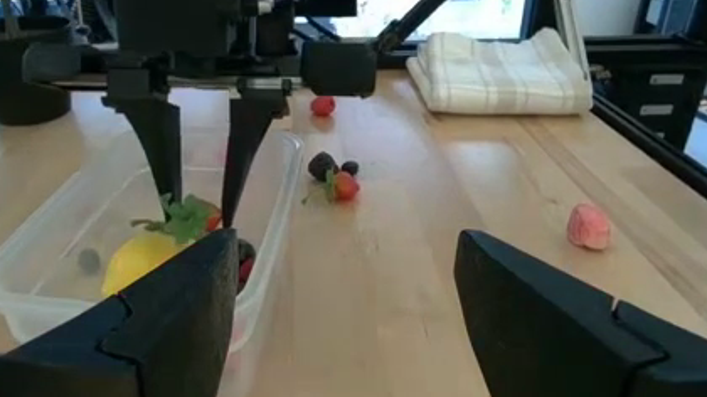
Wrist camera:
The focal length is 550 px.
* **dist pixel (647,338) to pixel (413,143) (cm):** 46.2
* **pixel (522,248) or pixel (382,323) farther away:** pixel (522,248)
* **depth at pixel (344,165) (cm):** 45.6
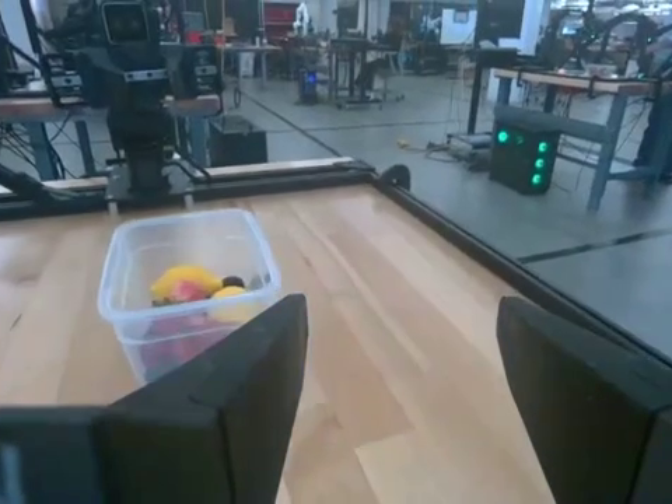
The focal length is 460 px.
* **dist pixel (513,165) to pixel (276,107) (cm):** 244.4
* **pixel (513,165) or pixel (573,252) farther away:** pixel (513,165)
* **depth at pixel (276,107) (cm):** 460.6
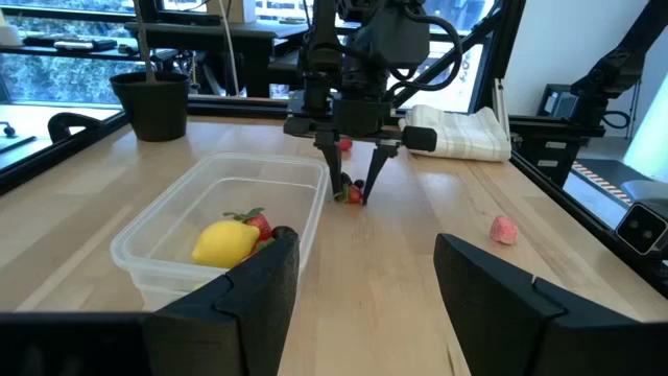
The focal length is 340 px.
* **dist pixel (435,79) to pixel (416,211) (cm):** 36.9
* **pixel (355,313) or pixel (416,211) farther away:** pixel (416,211)
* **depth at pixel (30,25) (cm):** 265.8
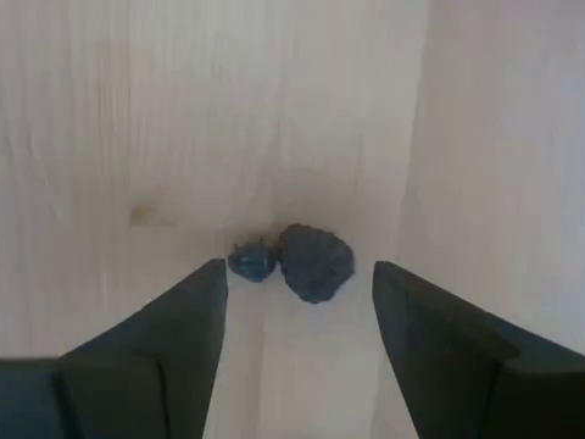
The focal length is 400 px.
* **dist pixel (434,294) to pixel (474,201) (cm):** 7.9
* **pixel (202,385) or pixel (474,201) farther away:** pixel (474,201)
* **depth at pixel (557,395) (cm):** 5.3
